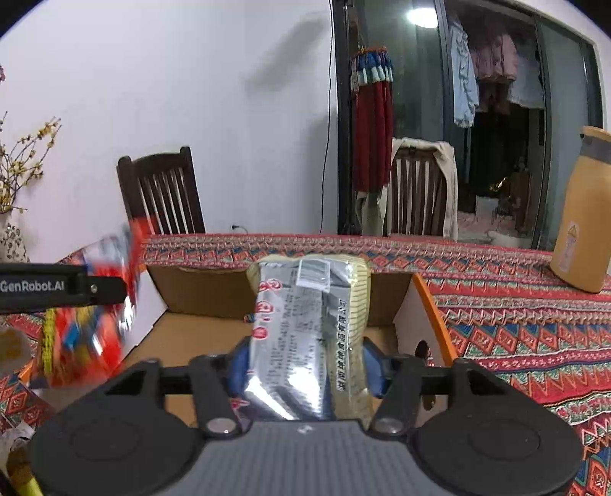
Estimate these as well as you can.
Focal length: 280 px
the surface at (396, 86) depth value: 1.52 meters
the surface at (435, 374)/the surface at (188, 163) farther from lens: The surface at (188, 163)
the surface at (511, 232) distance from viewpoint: 2.71 meters
